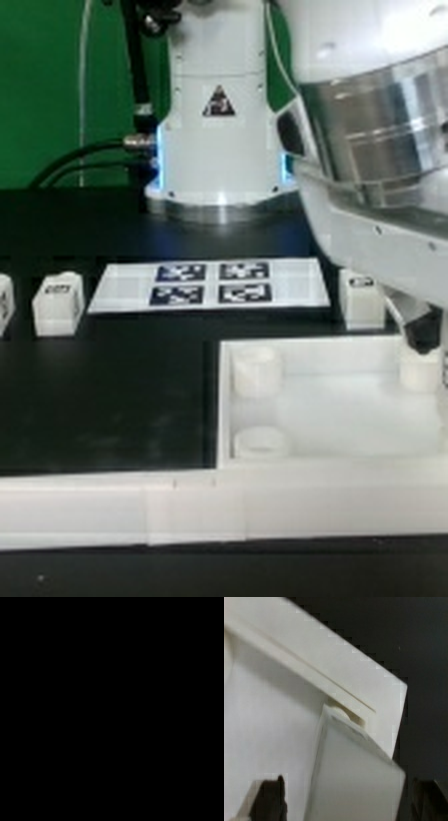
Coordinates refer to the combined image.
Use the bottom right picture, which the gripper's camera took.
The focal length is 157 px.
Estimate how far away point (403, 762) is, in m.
0.159
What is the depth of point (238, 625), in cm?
11.8
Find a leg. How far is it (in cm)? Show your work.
Location: (354, 767)
Edge pixels: (315, 763), (404, 779)
Size in pixels = sqrt((404 - 315)^2 + (779 - 763)^2) = 90 px
Actual size: about 3.4 cm
Depth = focal length * actual size / size in pixels = 157 * 3.4 / 90 = 5.9 cm
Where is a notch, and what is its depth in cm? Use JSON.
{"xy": [352, 712], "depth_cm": 12.8}
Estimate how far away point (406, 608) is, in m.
0.154
